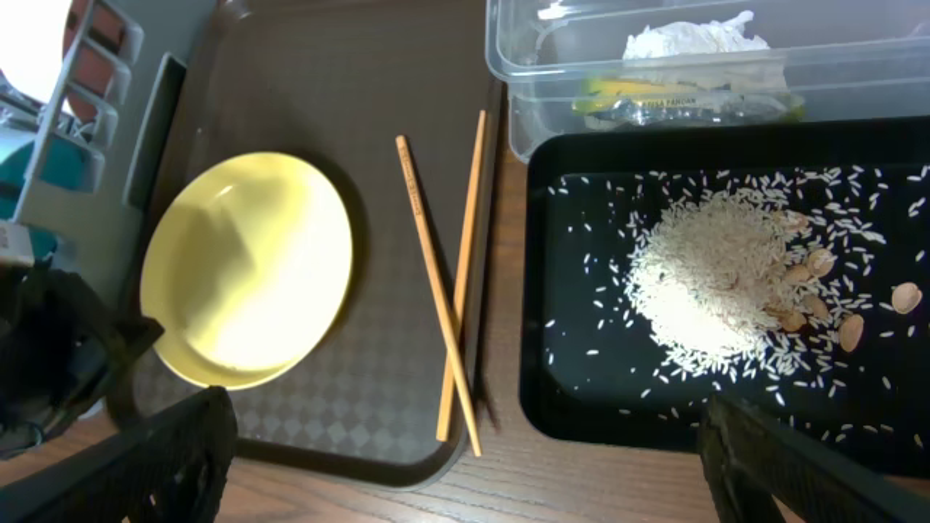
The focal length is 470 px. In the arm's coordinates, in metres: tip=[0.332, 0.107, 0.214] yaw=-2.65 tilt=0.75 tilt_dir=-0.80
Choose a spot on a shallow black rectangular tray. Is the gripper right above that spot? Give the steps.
Shallow black rectangular tray: at (579, 387)
Where the gripper would land: (547, 411)
Error right in the picture ~ 0.021 m
Error up in the picture ~ 0.015 m
Picture right, in the arm's axes = (cos(yaw), sin(yaw)) = (cos(-2.65), sin(-2.65)) = (-0.882, -0.472)
Picture up, in the arm's axes = (-sin(yaw), cos(yaw)) = (0.472, -0.882)
Move = error right * picture right + error up * picture up = 0.021 * (-0.882, -0.472) + 0.015 * (0.472, -0.882) = (-0.011, -0.023) m
Goal = tip + move = (0.332, 0.107) + (-0.011, -0.023) = (0.321, 0.084) m
Length of the move = sqrt((-0.011)**2 + (-0.023)**2) = 0.025 m
Lined up (within 0.02 m)? 0.025 >= 0.02, so no
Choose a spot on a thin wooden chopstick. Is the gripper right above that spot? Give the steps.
Thin wooden chopstick: at (446, 320)
Where the gripper would land: (547, 411)
Error right in the picture ~ -0.065 m
Error up in the picture ~ 0.059 m
Picture right, in the arm's axes = (cos(yaw), sin(yaw)) = (cos(-2.65), sin(-2.65)) = (-0.882, -0.472)
Picture up, in the arm's axes = (-sin(yaw), cos(yaw)) = (0.472, -0.882)
Move = error right * picture right + error up * picture up = -0.065 * (-0.882, -0.472) + 0.059 * (0.472, -0.882) = (0.085, -0.021) m
Goal = tip + move = (0.332, 0.107) + (0.085, -0.021) = (0.417, 0.086) m
Length of the move = sqrt(0.085**2 + (-0.021)**2) = 0.088 m
Lined up (within 0.02 m)? 0.088 >= 0.02, so no
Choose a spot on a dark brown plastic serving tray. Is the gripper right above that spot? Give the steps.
Dark brown plastic serving tray: at (321, 77)
Where the gripper would land: (547, 411)
Error right in the picture ~ -0.182 m
Error up in the picture ~ 0.276 m
Picture right, in the arm's axes = (cos(yaw), sin(yaw)) = (cos(-2.65), sin(-2.65)) = (-0.882, -0.472)
Picture up, in the arm's axes = (-sin(yaw), cos(yaw)) = (0.472, -0.882)
Move = error right * picture right + error up * picture up = -0.182 * (-0.882, -0.472) + 0.276 * (0.472, -0.882) = (0.291, -0.158) m
Goal = tip + move = (0.332, 0.107) + (0.291, -0.158) = (0.623, -0.051) m
Length of the move = sqrt(0.291**2 + (-0.158)**2) = 0.331 m
Lined up (within 0.02 m)? 0.331 >= 0.02, so no
